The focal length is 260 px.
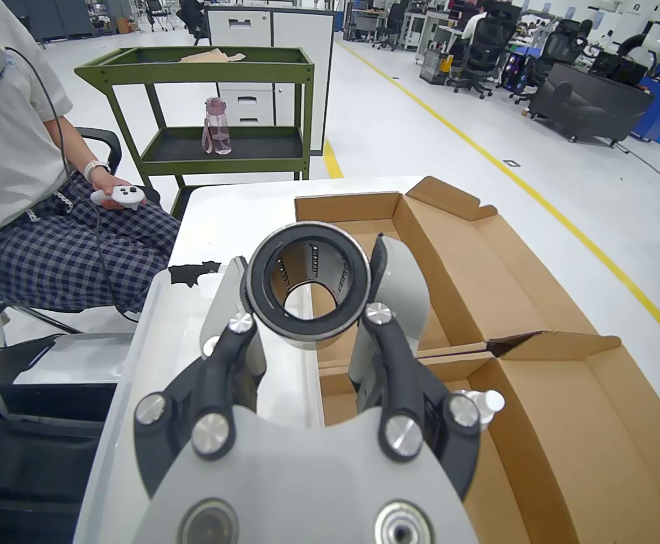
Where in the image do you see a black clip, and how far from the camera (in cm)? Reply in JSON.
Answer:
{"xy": [190, 271], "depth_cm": 32.6}

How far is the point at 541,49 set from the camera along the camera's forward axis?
304.5 cm

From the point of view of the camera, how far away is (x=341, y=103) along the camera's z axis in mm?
2757

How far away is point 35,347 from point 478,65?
4942 millimetres

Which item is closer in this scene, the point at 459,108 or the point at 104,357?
the point at 104,357

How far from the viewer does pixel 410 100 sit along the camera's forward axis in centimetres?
299.7

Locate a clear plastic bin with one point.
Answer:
(160, 328)

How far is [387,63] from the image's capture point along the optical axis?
4.33m

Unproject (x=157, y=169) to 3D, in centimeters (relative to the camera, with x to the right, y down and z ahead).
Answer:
(-65.6, -38.3, 90.7)

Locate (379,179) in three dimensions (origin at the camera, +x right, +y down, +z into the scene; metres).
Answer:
(0.123, -0.236, 0.655)

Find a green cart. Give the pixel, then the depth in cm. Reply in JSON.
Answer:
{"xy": [198, 72], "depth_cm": 69.9}

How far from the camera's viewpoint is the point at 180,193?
1.27m

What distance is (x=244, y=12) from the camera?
1259mm

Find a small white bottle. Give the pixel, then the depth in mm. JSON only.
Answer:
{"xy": [486, 400], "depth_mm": 205}

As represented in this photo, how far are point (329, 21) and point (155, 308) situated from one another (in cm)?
190.1

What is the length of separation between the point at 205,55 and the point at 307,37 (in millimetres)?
962

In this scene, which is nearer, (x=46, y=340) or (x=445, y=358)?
(x=445, y=358)

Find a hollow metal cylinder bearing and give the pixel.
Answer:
[335,274]

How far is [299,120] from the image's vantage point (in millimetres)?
1193

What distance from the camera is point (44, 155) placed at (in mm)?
470

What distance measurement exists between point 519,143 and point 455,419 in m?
3.30

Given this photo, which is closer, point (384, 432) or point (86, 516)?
point (384, 432)
